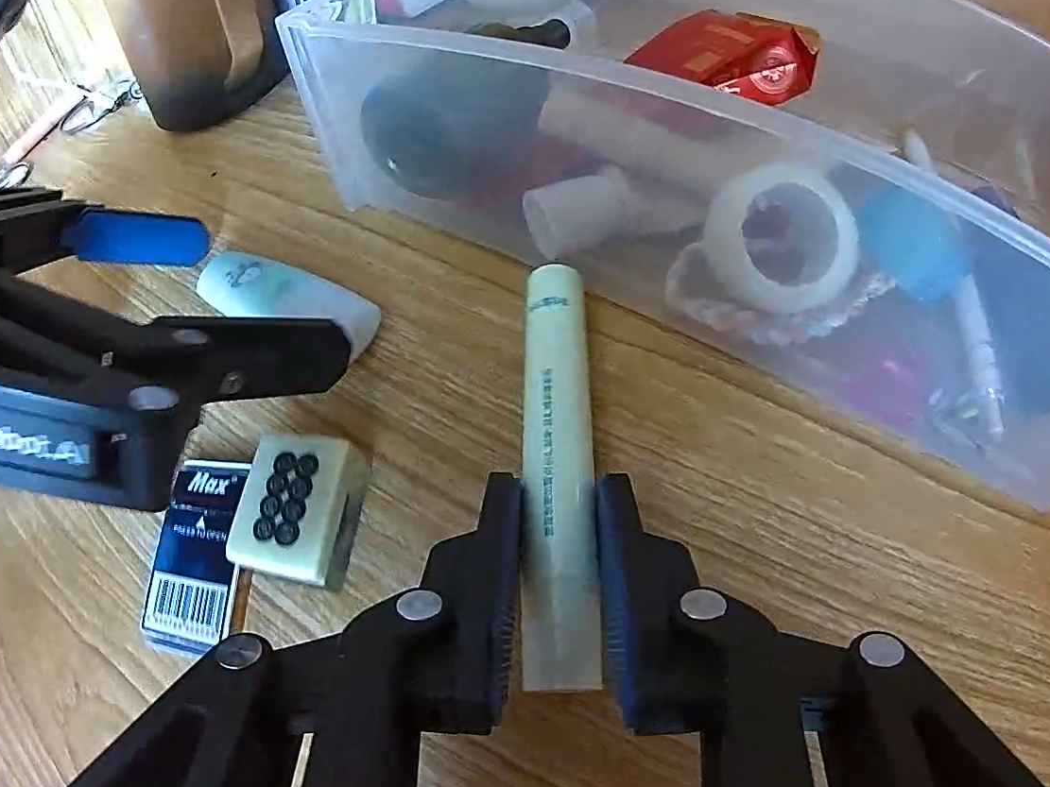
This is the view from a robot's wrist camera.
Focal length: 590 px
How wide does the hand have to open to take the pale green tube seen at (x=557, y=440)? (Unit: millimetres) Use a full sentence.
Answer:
The pale green tube seen at (x=557, y=440) has a width of 16 millimetres.
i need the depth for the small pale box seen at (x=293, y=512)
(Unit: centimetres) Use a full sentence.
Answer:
The camera sees the small pale box seen at (x=293, y=512) at a depth of 11.7 centimetres.
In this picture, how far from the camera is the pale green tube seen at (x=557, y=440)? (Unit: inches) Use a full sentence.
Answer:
Along the camera's viewing axis, the pale green tube seen at (x=557, y=440) is 5.0 inches out.
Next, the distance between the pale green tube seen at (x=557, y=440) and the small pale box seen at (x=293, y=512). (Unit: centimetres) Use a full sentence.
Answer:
The distance from the pale green tube seen at (x=557, y=440) to the small pale box seen at (x=293, y=512) is 6.1 centimetres.
